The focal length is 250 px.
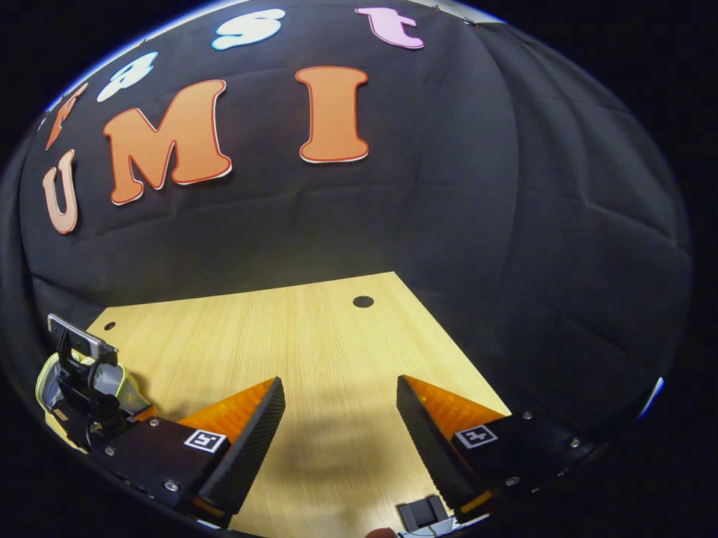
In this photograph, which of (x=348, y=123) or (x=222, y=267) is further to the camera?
(x=222, y=267)

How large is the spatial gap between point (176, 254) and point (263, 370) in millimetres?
431

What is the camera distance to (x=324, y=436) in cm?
26.7

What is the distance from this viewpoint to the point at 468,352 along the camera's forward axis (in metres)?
0.824

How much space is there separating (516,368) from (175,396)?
99.9 cm

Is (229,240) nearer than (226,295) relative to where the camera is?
Yes

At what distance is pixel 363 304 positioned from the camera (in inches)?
23.38

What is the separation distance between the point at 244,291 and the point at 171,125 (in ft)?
1.839

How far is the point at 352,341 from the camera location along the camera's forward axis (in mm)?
469

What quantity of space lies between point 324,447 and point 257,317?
39.2 cm

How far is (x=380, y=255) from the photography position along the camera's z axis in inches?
27.36

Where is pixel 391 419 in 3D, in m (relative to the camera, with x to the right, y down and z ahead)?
(0.057, 0.256, 0.295)

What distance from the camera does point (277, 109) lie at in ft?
1.281

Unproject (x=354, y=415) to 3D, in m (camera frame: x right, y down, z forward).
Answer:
(-0.001, 0.254, 0.304)

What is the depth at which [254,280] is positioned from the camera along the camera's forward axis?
632 millimetres

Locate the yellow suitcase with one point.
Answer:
[46, 385]

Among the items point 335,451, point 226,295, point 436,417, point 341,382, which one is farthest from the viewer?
point 226,295

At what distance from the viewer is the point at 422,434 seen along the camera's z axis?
88 millimetres
